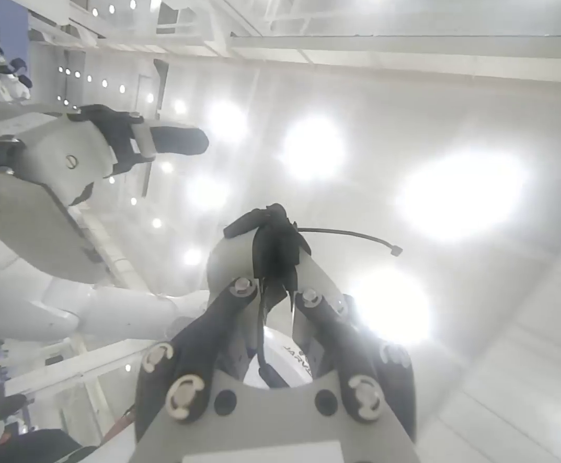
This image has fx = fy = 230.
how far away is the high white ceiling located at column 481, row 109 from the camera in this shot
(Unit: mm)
3867 millimetres
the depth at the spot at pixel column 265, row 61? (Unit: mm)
5260 millimetres
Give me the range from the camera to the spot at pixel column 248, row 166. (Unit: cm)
552.8 centimetres
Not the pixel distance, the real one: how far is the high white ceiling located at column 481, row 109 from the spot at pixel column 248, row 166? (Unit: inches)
173.8 inches
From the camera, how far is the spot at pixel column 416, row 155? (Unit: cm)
437.2 centimetres
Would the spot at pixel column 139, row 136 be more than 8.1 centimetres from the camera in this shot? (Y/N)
Y
